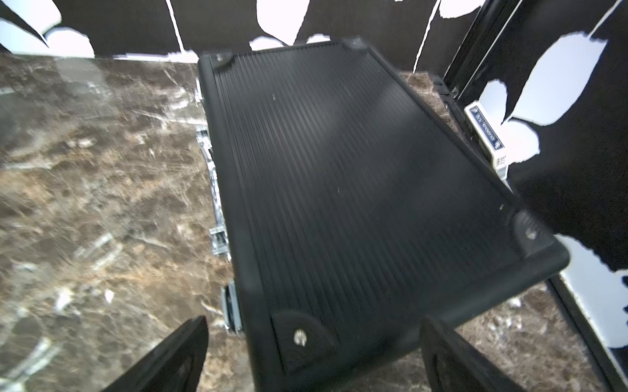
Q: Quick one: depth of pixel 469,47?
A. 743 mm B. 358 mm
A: B
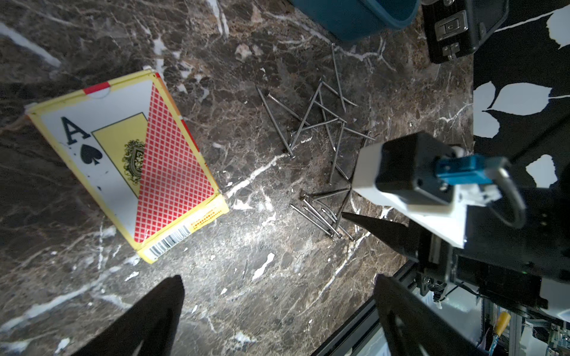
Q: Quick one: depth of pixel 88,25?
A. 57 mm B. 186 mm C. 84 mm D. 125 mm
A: D
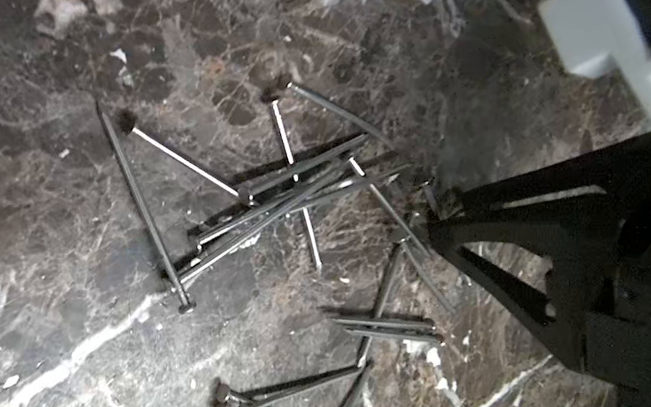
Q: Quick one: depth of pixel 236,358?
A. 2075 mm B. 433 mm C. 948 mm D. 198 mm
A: D
